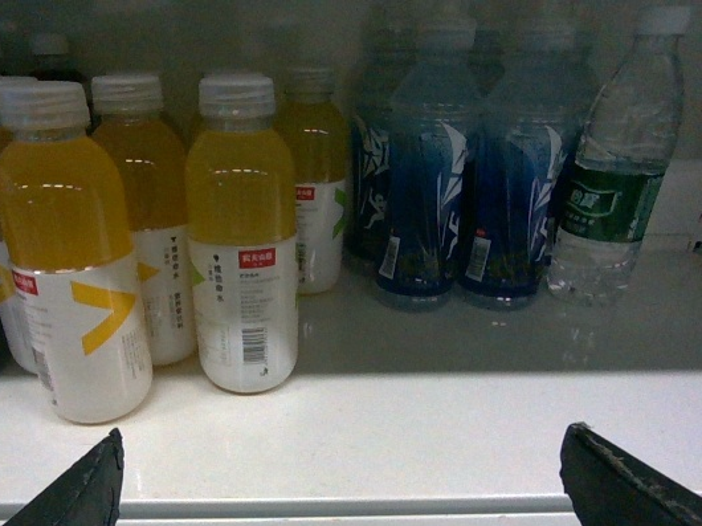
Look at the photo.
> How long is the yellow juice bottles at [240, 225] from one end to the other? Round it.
Best guess, 19 cm.
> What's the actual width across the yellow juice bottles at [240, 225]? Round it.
Roughly 6 cm.
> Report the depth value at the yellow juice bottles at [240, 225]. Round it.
The depth is 29 cm.
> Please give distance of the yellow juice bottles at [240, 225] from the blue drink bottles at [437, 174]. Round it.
About 19 cm.
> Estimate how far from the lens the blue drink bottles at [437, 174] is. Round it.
About 40 cm.
